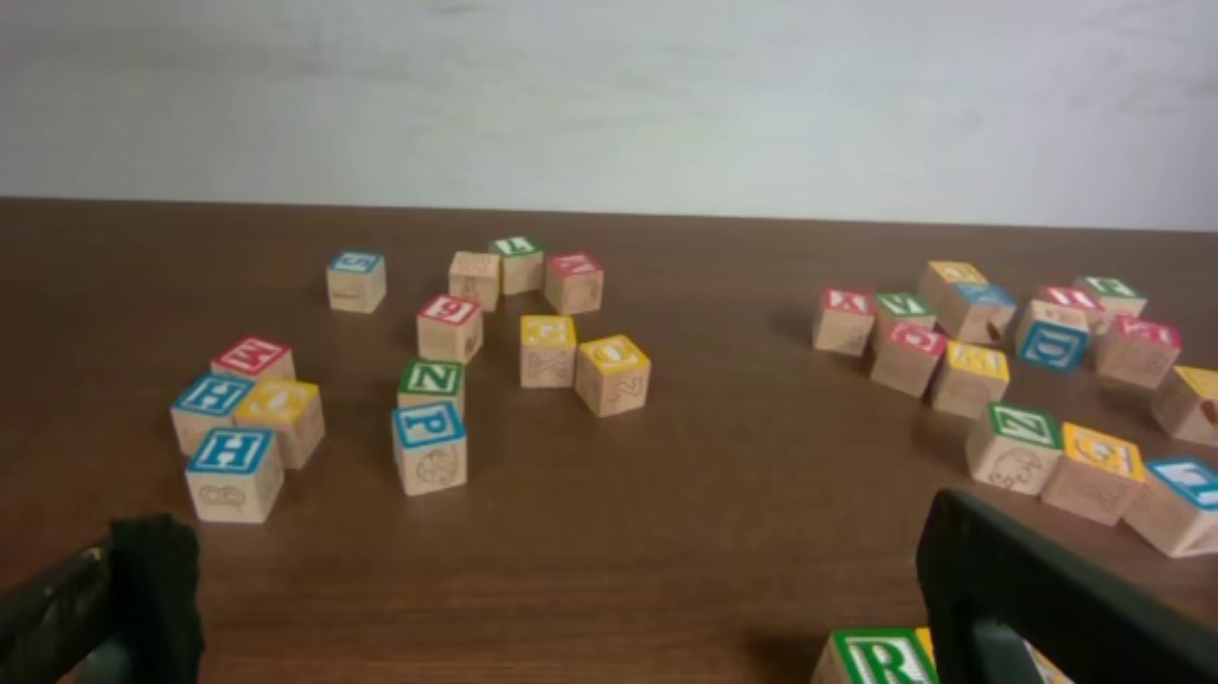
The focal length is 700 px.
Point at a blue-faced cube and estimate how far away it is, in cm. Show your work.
Location: (233, 474)
Edges: (186, 476), (282, 476)
Apparent size = 282 - 186 = 96 px
True size ≈ 4.0 cm
Depth = focal length · true size / apparent size = 700 · 4.0 / 96 = 29.2 cm
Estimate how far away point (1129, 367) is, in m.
0.43
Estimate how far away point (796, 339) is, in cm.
46.1
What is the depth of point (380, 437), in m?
0.36
